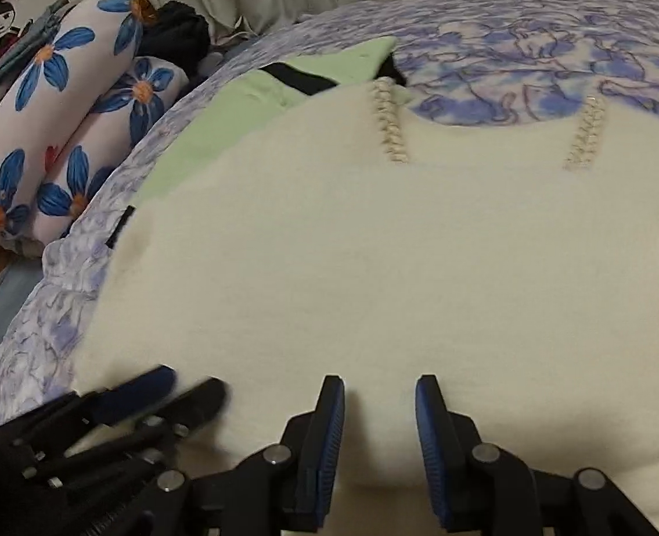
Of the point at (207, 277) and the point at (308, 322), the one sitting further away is the point at (207, 277).
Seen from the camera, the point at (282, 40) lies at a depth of 80 cm.
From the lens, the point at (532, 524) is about 5 cm away.
